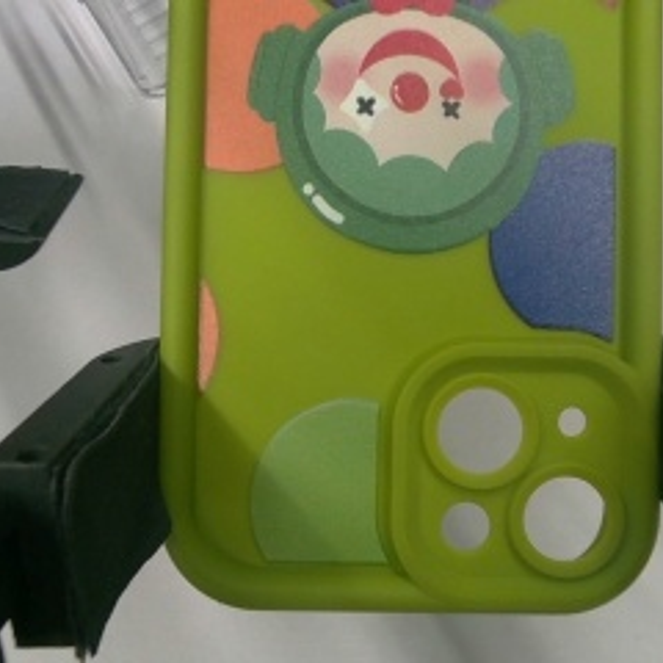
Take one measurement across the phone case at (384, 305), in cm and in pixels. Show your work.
Actual size ~ 6.7 cm
Edges: (164, 305), (658, 305)
Size in the image = 658 - 164 = 494 px
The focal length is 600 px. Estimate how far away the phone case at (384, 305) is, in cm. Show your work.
Distance from the camera = focal length * actual size / size in the image = 600 * 6.7 / 494 = 8.1 cm
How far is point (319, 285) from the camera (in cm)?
8.1
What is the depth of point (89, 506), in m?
0.062
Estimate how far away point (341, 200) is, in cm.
8.1
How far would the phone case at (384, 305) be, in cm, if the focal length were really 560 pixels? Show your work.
Distance from the camera = focal length * actual size / size in the image = 560 * 6.7 / 494 = 7.6 cm
